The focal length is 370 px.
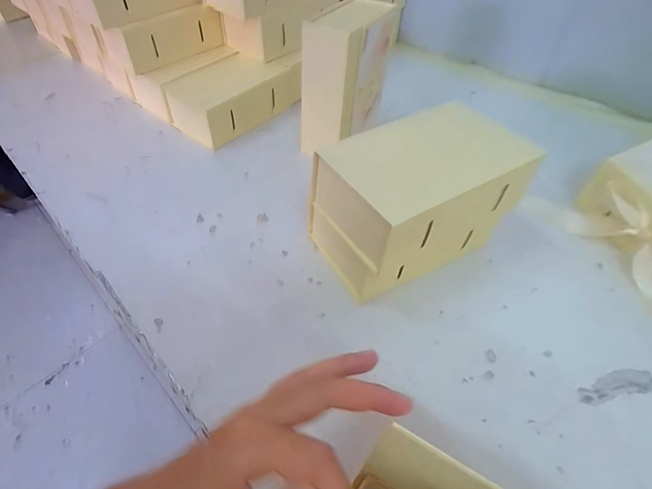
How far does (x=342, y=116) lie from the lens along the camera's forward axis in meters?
0.456

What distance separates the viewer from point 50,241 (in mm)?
1228

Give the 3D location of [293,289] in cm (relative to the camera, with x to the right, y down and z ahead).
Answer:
(-3.4, 4.4, 36.0)

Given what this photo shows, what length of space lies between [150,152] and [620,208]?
0.552 m

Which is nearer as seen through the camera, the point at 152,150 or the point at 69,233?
the point at 69,233

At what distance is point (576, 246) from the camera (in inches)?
16.65

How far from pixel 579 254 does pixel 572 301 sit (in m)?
0.066

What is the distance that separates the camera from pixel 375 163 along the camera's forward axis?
33.9 centimetres

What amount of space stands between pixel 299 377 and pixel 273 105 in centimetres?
46.4

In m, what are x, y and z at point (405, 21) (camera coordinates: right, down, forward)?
(0.150, -0.434, 0.738)

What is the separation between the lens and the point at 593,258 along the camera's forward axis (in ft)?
1.350

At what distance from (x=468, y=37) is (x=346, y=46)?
408 mm

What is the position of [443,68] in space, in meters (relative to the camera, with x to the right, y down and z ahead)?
(0.202, -0.312, 0.680)

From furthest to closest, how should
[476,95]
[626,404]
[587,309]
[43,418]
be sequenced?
1. [43,418]
2. [476,95]
3. [587,309]
4. [626,404]

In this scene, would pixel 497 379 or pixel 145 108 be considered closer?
pixel 497 379

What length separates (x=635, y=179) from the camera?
0.398 m

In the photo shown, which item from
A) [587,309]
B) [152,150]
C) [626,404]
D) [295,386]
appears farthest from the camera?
[152,150]

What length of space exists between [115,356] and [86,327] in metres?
0.141

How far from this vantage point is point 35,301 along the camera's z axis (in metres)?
1.102

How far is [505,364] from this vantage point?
1.072 feet

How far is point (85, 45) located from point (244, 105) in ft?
1.113

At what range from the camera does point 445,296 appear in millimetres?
367

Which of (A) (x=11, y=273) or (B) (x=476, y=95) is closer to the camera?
(B) (x=476, y=95)
